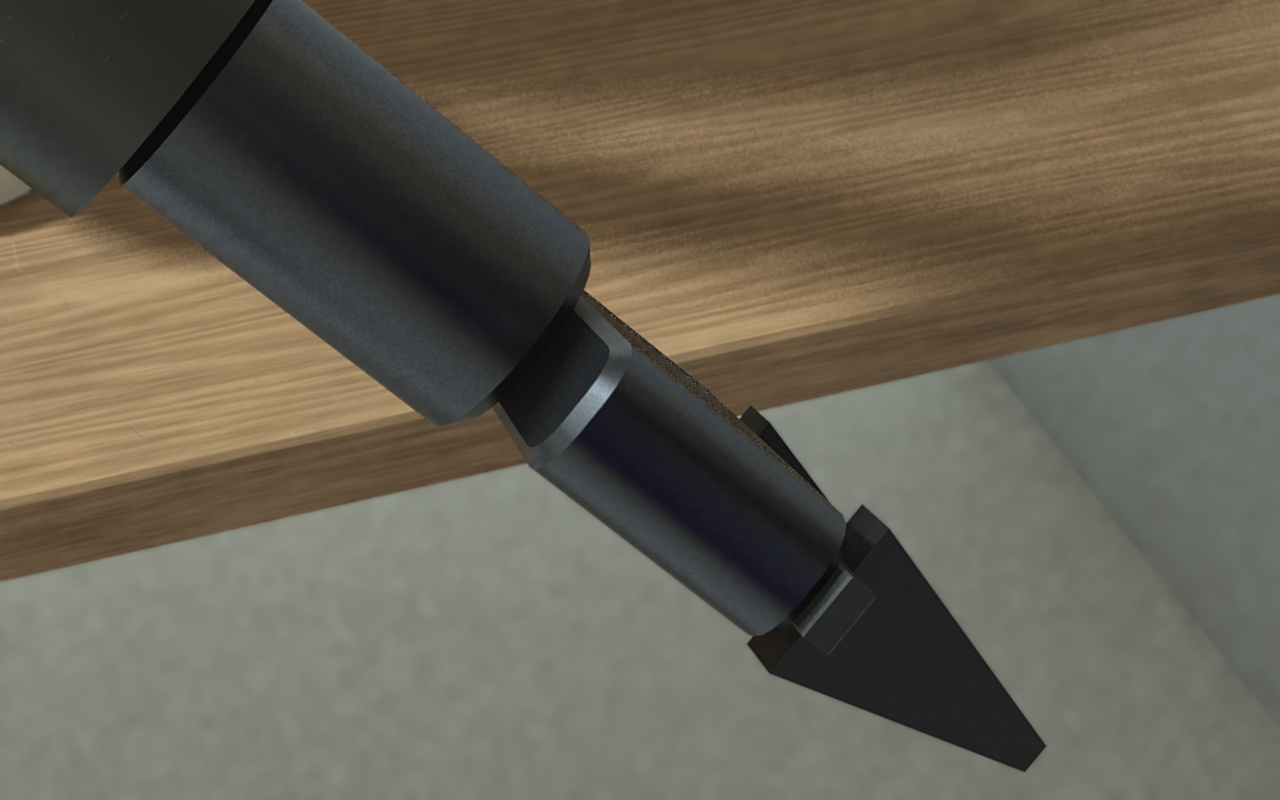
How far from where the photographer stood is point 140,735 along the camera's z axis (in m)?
1.700

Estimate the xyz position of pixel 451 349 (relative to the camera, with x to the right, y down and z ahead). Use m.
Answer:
(-0.031, -0.008, 0.370)

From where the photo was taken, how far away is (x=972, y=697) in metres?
0.381

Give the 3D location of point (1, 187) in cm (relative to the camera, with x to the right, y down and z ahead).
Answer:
(-21.8, -7.3, 77.6)

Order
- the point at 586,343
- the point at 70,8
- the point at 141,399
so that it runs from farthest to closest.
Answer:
the point at 141,399 → the point at 586,343 → the point at 70,8

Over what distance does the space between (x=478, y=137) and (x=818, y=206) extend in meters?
0.129

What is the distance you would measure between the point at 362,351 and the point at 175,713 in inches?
55.07

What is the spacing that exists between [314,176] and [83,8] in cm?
4.4

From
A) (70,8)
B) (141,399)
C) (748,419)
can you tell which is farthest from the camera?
(141,399)

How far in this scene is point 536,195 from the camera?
38.3 centimetres

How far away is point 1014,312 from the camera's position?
0.739 m

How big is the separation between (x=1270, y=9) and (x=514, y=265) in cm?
58.8

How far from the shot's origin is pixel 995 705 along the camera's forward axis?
1.256ft

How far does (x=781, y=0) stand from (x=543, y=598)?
97.8 centimetres

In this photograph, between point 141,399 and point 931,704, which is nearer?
point 931,704

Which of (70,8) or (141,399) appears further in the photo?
(141,399)

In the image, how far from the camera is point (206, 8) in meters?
0.343

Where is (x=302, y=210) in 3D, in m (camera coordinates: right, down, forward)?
(-0.053, -0.030, 0.359)

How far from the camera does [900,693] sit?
0.376 metres

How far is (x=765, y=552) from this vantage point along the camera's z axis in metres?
0.350

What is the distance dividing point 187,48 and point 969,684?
163 millimetres

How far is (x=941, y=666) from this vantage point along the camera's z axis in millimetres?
377

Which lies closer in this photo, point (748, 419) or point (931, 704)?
point (931, 704)
